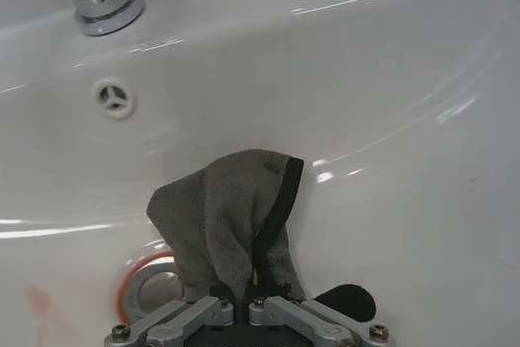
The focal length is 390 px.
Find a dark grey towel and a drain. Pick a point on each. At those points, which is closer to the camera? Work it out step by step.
Dark grey towel: at (220, 216), depth ~ 19.6 cm
Drain: at (113, 95), depth ~ 24.5 cm
Depths: 19.6 < 24.5
Closer to the camera: dark grey towel
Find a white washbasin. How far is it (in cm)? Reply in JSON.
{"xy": [391, 75], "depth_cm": 22.6}
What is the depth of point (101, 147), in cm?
26.7
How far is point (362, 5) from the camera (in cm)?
20.8
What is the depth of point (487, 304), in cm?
20.3
